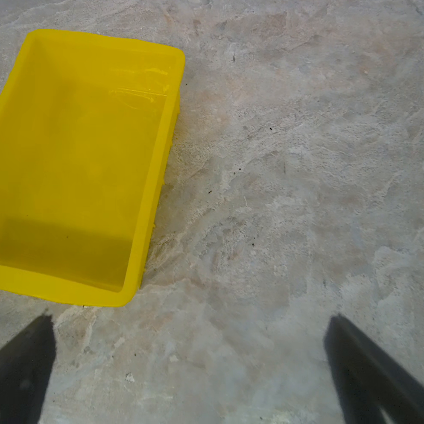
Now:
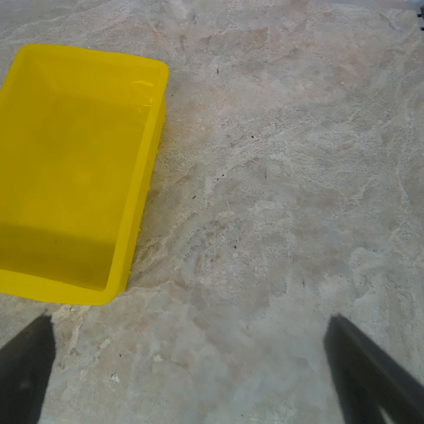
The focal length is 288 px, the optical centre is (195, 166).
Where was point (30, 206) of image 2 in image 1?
[40, 199]
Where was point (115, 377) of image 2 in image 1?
[131, 377]
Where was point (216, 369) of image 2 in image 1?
[234, 370]
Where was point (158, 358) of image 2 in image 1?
[174, 358]
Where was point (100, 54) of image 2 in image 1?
[112, 40]
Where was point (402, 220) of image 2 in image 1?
out of view
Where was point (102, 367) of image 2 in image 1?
[117, 366]
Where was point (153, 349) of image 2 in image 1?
[169, 349]
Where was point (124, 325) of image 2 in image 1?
[138, 323]
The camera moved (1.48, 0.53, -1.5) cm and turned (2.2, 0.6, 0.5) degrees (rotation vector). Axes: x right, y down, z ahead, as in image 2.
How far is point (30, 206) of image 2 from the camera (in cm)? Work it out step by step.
Match in image 1: (40, 199)
Lens distortion: small
With the camera's turn undone = (40, 199) rotated by (-2.2, -0.6, -0.5) degrees = (36, 212)
Shift in x = 36 - 30 = 6 px, too small to triangulate
Estimated depth ≈ 33.7 cm
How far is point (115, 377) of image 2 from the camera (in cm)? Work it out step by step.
Match in image 1: (131, 377)
Lens distortion: small, but non-square pixels can throw off triangulation
Estimated depth ≈ 27.3 cm
